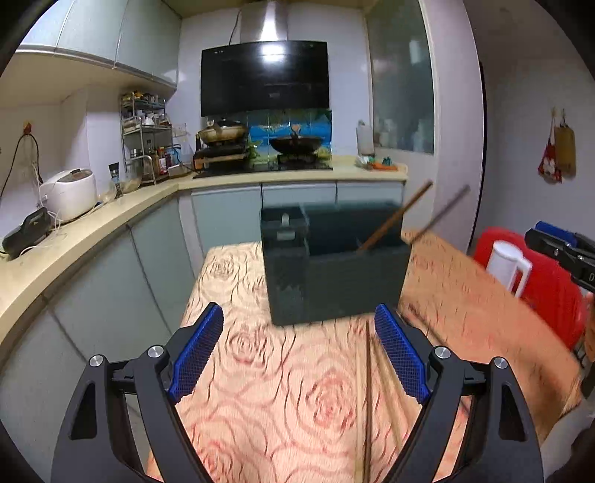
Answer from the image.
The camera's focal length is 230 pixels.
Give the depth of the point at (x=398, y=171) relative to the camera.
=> ~44 inches
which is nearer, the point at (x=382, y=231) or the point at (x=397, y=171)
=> The point at (x=382, y=231)
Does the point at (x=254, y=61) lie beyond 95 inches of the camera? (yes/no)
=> No
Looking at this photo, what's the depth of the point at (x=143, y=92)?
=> ~38 inches
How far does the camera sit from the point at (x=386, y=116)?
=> ~47 inches
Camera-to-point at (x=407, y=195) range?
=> ~43 inches
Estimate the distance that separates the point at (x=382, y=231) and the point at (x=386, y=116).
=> ~51 inches
